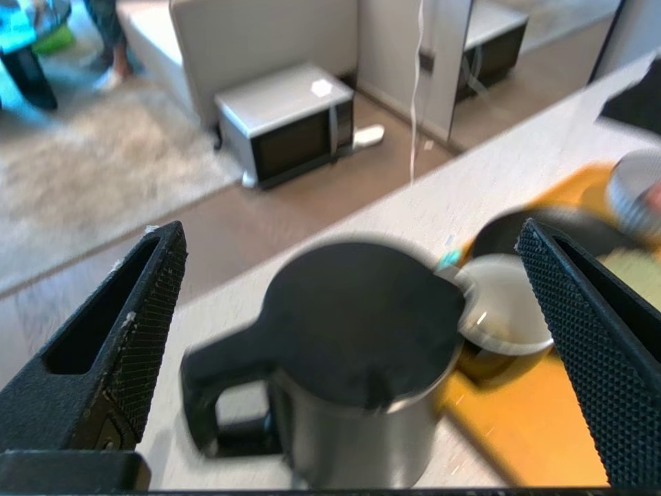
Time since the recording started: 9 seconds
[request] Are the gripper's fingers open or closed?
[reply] The gripper is open.
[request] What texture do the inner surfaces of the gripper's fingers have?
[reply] A fine bumpy grid
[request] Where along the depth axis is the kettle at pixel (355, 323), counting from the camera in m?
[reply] around 0.234 m
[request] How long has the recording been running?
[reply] 9 seconds
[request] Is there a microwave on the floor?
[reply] Yes, there is.
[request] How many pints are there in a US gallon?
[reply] There are 8 pints in a US gallon.
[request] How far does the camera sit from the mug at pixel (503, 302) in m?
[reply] around 0.393 m
